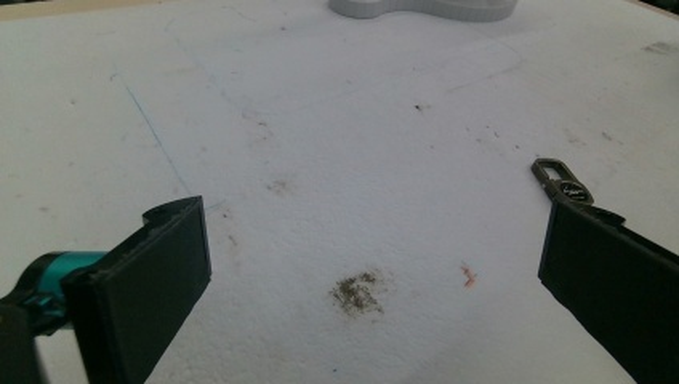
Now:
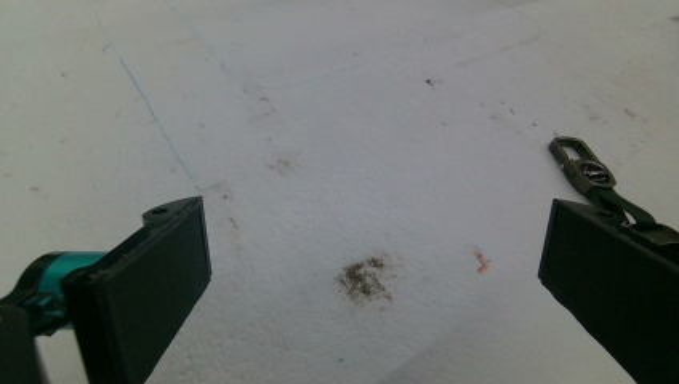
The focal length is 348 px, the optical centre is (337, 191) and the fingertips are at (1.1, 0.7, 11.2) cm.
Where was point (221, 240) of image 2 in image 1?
[221, 257]
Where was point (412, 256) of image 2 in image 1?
[402, 271]
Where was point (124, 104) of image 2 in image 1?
[129, 129]
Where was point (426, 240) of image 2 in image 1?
[416, 256]
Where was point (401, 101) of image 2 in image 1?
[391, 126]
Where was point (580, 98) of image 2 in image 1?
[560, 122]
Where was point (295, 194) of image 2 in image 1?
[291, 213]
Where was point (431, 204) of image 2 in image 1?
[420, 221]
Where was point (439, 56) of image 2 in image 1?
[427, 84]
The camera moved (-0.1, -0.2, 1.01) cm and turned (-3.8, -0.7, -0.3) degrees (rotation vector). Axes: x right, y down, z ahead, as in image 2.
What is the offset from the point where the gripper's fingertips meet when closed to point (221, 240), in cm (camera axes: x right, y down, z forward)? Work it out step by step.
Match in image 1: (221, 257)
Lens distortion: small
With the camera's turn undone = (221, 257) rotated by (3.8, 0.7, 0.3) degrees = (227, 233)
Disparity in y = 233 - 240 = -7 px, too small to triangulate
Depth by eye: about 15.1 cm
Right of the camera = (x - centre x) * depth / focal length = (221 - 337) * 15.1 / 348 = -5.0 cm
Down from the camera = (y - centre y) * depth / focal length = (240 - 191) * 15.1 / 348 = 2.1 cm
Offset = (right, down, depth) - fingertips = (-5.0, 2.1, 15.1) - (1.1, 0.7, 11.2) = (-6.1, 1.4, 3.9) cm
Between the fingers? no
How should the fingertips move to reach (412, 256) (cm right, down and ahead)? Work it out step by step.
Match in image 1: (402, 271)
Lens distortion: small
With the camera's turn undone = (402, 271) rotated by (3.8, 0.7, 0.3) degrees = (405, 248)
Disparity in y = 248 - 256 = -8 px, too small to triangulate
Depth by eye: about 15.7 cm
Right of the camera = (x - centre x) * depth / focal length = (412 - 337) * 15.7 / 348 = 3.4 cm
Down from the camera = (y - centre y) * depth / focal length = (256 - 191) * 15.7 / 348 = 2.9 cm
Offset = (right, down, depth) - fingertips = (3.4, 2.9, 15.7) - (1.1, 0.7, 11.2) = (2.3, 2.2, 4.5) cm
Between the fingers? no
